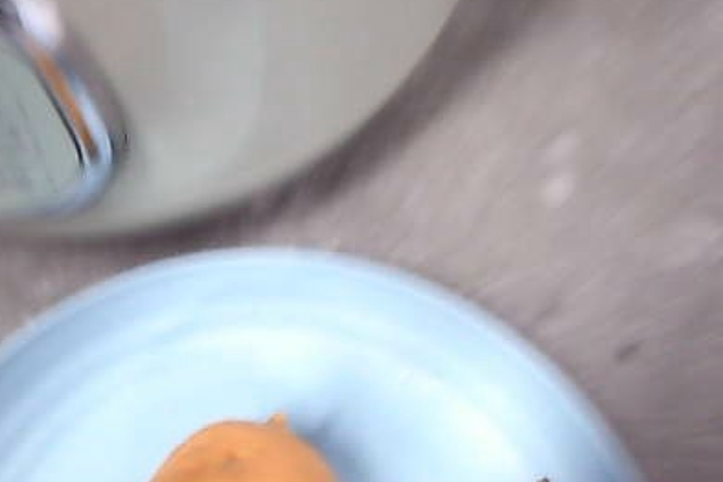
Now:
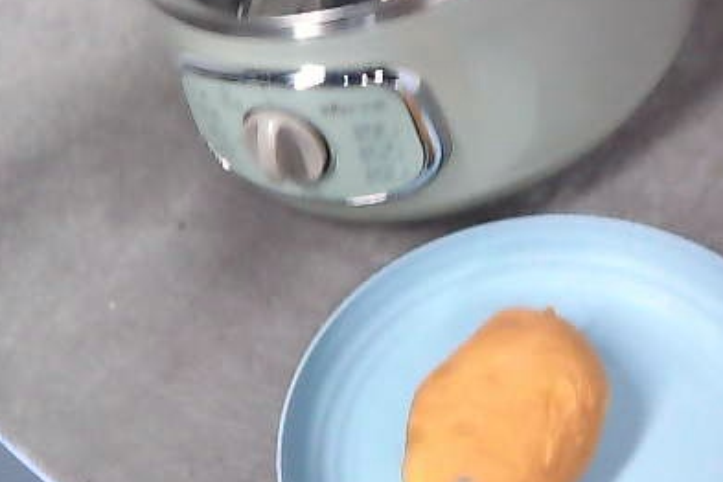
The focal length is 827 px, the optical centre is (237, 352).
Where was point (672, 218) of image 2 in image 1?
[442, 247]
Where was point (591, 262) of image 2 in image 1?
[339, 317]
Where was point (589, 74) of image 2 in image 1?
[344, 33]
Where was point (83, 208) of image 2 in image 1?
out of view
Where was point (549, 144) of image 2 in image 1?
[282, 138]
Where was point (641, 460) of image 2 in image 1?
out of view
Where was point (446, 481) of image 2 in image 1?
out of view
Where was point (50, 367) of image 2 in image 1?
out of view
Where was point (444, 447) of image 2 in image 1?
out of view
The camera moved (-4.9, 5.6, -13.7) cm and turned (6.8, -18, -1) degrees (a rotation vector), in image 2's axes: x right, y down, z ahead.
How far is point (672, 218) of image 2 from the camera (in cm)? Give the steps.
Match in image 1: (442, 247)
Lens distortion: small
Without the rotation = (442, 247) rotated by (-6.8, 18, 1) degrees = (750, 345)
Parallax in y = 345 − 218 = 127 px
Pixels from centre = 345 − 352 = -7 px
Depth = (focal length × move down − pixels from centre × move ahead) ÷ parallax = (827 × 5.6 − (-7) × (-13.7)) ÷ 127 = (4631.2 − 95.9) ÷ 127 = 4535.3 ÷ 127 = 35.7 cm
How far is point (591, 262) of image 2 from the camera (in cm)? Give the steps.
Match in image 1: (339, 317)
Lens distortion: small
Without the rotation = (339, 317) rotated by (-6.8, 18, 1) degrees = (624, 422)
Parallax in y = 422 − 262 = 160 px
Pixels from centre = 422 − 352 = 70 px
Depth = (focal length × move down − pixels from centre × move ahead) ÷ parallax = (827 × 5.6 − 70 × (-13.7)) ÷ 160 = (4631.2 − (-959)) ÷ 160 = 5590.2 ÷ 160 = 34.9 cm
